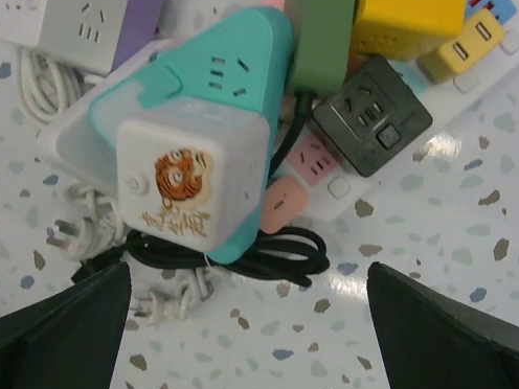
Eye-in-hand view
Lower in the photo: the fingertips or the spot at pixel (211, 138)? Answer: In the photo, the fingertips appear lower than the spot at pixel (211, 138).
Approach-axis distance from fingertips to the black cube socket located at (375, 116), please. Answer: Estimated 14.2cm.
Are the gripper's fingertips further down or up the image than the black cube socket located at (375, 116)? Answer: The gripper's fingertips are further down in the image.
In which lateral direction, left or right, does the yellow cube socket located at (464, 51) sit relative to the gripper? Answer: The yellow cube socket located at (464, 51)? right.
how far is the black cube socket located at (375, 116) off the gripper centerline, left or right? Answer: Estimate: 8.1cm right.
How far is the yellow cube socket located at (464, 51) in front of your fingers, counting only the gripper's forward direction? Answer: Around 17.8cm to go.
